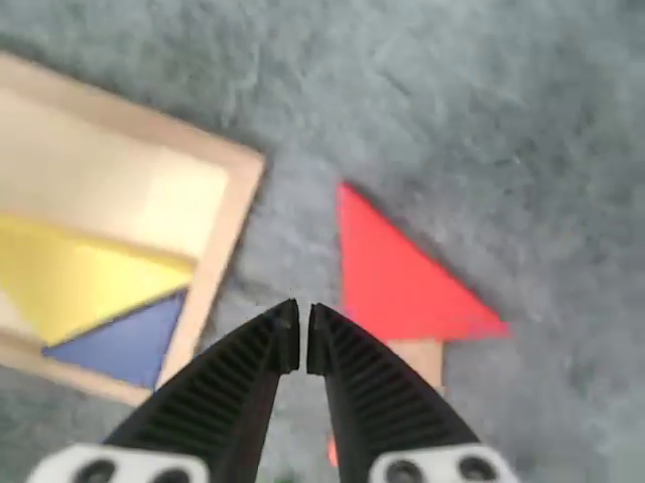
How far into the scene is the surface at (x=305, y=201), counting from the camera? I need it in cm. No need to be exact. about 18cm
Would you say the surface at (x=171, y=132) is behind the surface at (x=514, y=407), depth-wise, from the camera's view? no
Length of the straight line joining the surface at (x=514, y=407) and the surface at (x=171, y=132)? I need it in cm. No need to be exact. about 19cm
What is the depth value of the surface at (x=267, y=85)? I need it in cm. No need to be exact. about 16cm
